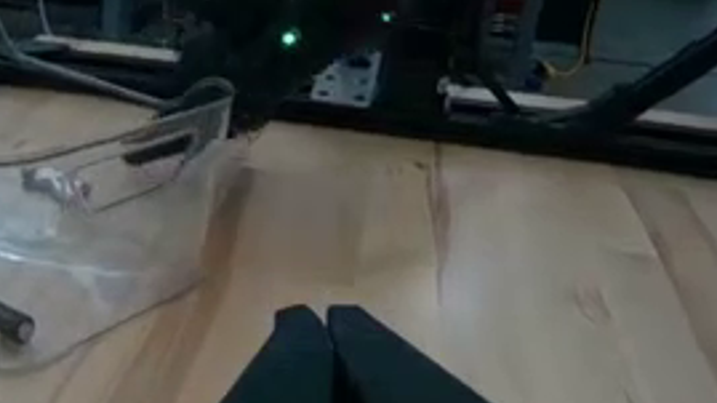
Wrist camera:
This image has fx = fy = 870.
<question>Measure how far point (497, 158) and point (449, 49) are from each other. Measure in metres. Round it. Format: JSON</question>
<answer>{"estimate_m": 0.10}</answer>
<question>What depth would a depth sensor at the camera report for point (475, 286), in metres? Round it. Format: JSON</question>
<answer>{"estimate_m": 0.51}</answer>
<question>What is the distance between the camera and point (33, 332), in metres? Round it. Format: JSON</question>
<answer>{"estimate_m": 0.40}</answer>
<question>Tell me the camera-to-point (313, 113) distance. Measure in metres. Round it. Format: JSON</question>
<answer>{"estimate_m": 0.73}</answer>
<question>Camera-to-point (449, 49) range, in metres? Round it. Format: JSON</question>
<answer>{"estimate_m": 0.71}</answer>
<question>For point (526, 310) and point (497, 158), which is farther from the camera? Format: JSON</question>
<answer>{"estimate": "point (497, 158)"}</answer>
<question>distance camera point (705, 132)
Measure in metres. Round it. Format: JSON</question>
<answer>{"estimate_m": 0.77}</answer>
